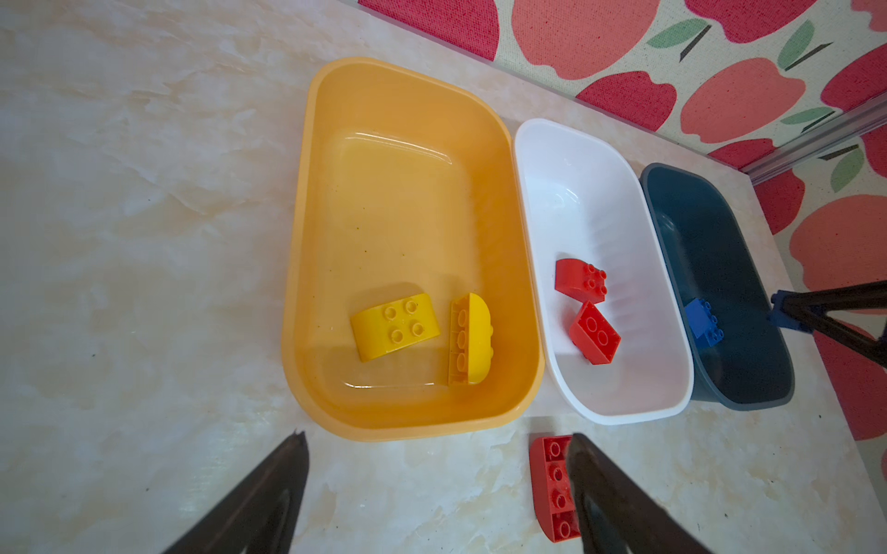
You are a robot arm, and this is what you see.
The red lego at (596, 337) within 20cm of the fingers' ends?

Nope

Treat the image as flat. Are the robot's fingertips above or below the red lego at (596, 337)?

Below

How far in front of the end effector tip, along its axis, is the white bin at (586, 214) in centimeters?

29.1cm

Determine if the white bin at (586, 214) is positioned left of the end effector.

Nope

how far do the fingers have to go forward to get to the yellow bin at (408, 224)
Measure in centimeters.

20.1cm

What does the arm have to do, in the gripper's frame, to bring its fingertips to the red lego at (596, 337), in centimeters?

15.0cm right, 9.3cm down, 16.8cm forward

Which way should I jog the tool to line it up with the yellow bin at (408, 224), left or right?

Left

